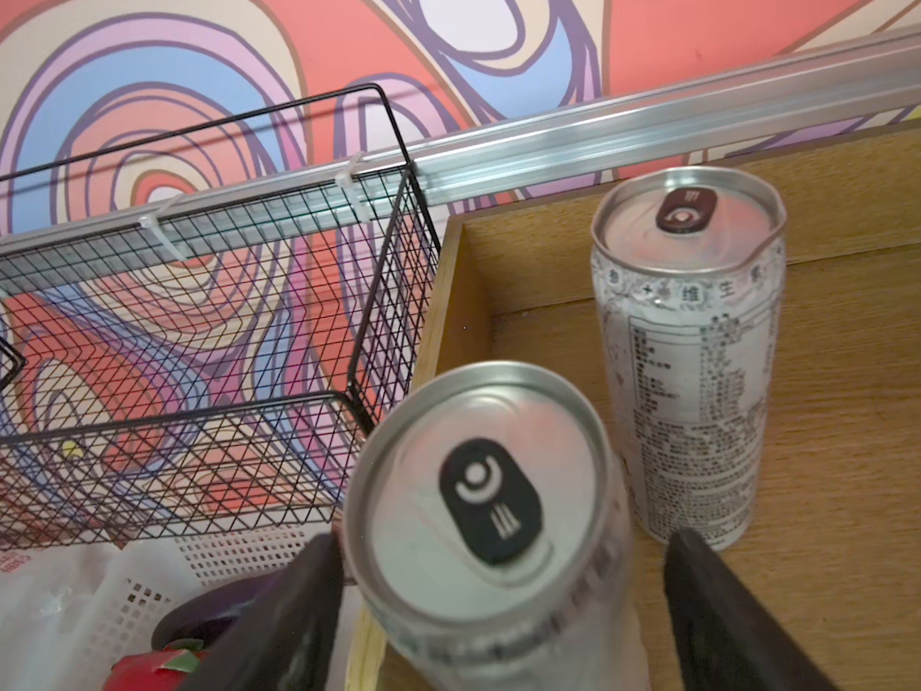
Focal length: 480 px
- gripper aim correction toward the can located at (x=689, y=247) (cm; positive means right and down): 5.4, -3.5
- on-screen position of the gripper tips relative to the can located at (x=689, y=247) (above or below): below
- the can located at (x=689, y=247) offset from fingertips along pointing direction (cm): 6.3
